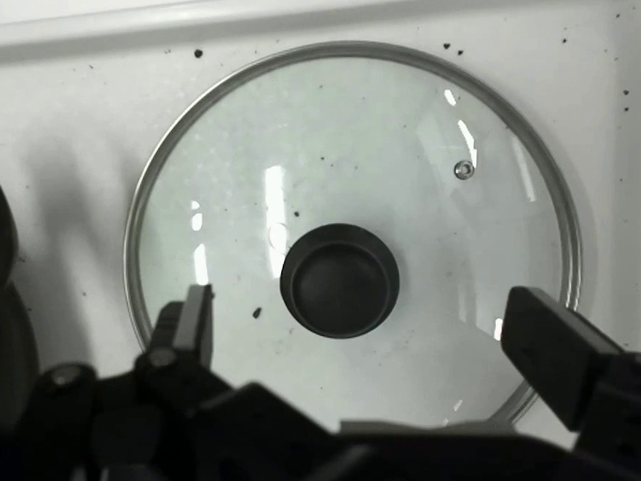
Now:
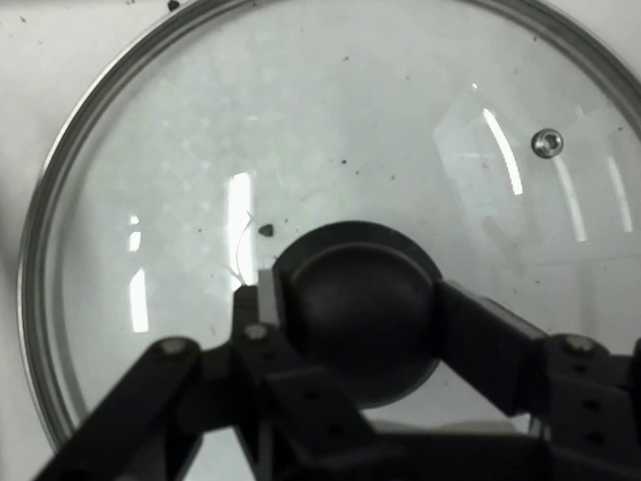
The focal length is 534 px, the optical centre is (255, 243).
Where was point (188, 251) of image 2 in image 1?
[219, 224]
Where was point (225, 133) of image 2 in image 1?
[239, 143]
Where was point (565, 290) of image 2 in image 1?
[470, 238]
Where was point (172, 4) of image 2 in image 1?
[197, 53]
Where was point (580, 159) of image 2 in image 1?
[477, 151]
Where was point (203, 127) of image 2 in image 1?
[224, 140]
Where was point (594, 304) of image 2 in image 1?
[489, 246]
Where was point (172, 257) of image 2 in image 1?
[208, 229]
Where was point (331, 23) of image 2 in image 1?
[308, 64]
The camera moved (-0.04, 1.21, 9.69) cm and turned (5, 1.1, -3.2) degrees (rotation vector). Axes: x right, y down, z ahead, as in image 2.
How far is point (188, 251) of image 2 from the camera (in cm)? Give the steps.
Match in image 1: (219, 224)
Lens distortion: small
Corrected for the turn = (219, 224) rotated by (-5, -1.1, 3.2) degrees = (208, 268)
Parallax in x = 208 - 188 = 20 px
Pixels from centre = 208 - 255 = -47 px
Depth = (focal length * move right - pixels from centre * move ahead) / parallax = (534 * (-0.04) - (-47) * 9.69) / 20 = (-21.36 - (-455.43)) / 20 = 434.07 / 20 = 21.7 cm
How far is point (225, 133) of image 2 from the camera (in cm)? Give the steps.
Match in image 1: (239, 143)
Lens distortion: small
Corrected for the turn = (239, 143) rotated by (-5, -1.1, 3.2) degrees = (233, 189)
Parallax in y = 189 - 133 = 56 px
Pixels from centre = 189 - 243 = -54 px
Depth = (focal length * move down - pixels from centre * move ahead) / parallax = (534 * 1.21 - (-54) * 9.69) / 56 = (646.14 - (-523.26)) / 56 = 1169.4 / 56 = 20.9 cm
